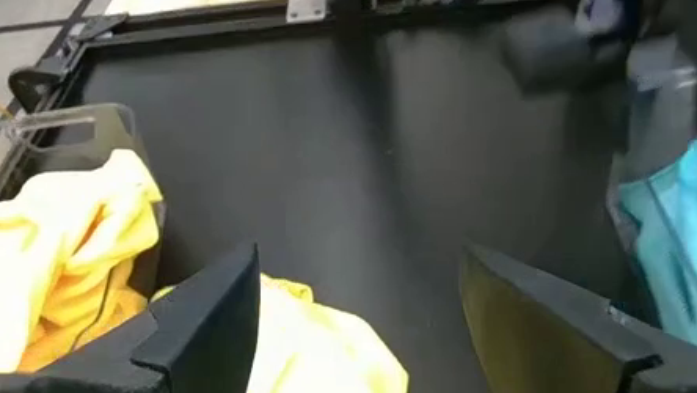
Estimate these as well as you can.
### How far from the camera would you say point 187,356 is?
6.3 cm.

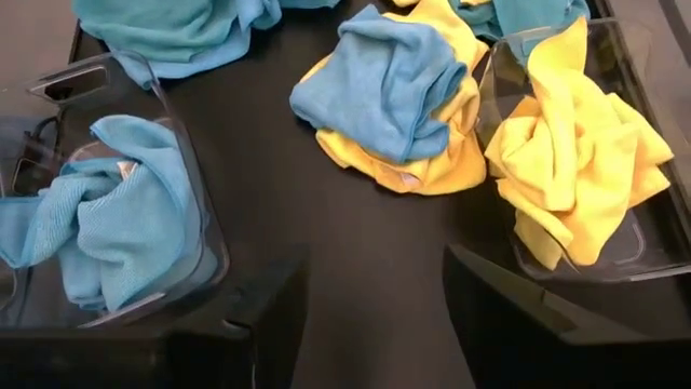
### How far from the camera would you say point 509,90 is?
45.9 cm.

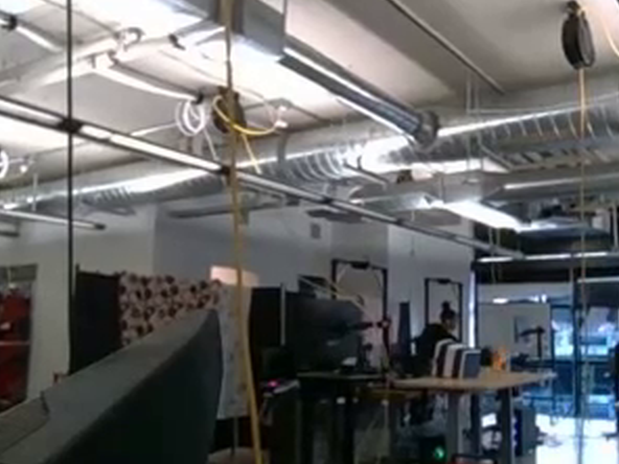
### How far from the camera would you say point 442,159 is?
447.4 cm.

